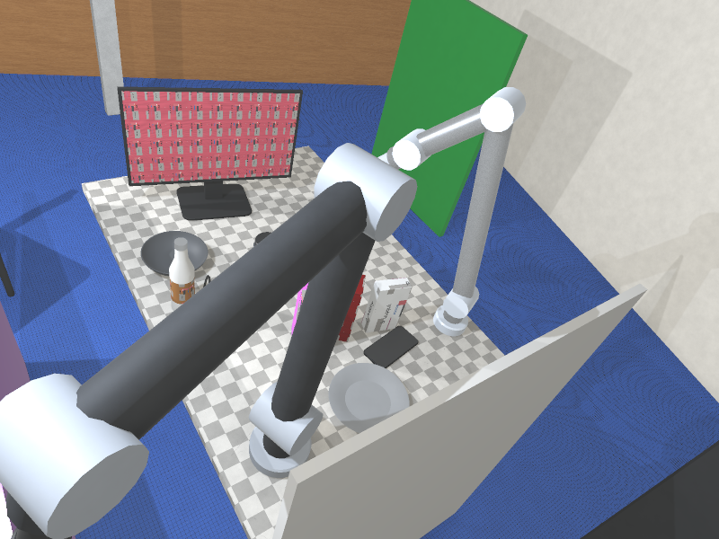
camera range to point (205, 243) (centimeters): 150
distance camera to the plate seen at (366, 395) (centimeters): 130
est. distance the phone seen at (391, 347) to the plate seen at (366, 395) (centimeters): 18
